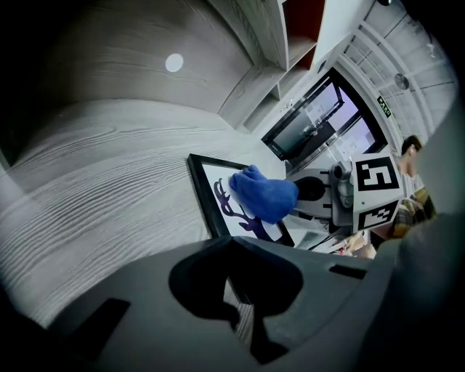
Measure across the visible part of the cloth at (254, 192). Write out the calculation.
True size ≈ 10.8 cm
Opposite edges: (227, 181), (292, 209)
Size in pixels = sqrt((292 - 227)^2 + (209 - 181)^2) = 71 px
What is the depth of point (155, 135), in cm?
15.0
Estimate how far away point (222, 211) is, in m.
0.134
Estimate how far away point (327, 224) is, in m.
0.127
